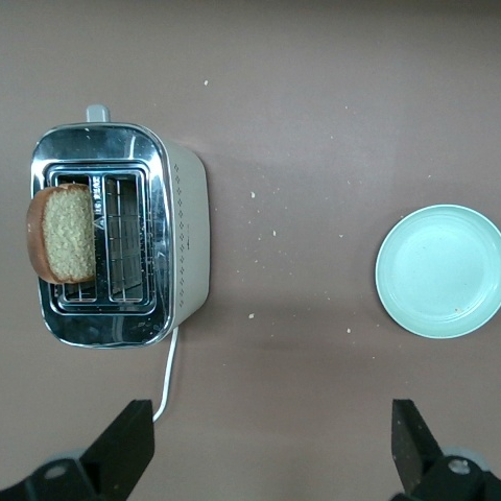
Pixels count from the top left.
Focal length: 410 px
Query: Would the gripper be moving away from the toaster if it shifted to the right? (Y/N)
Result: Y.
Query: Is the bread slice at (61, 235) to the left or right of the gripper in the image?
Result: Left.
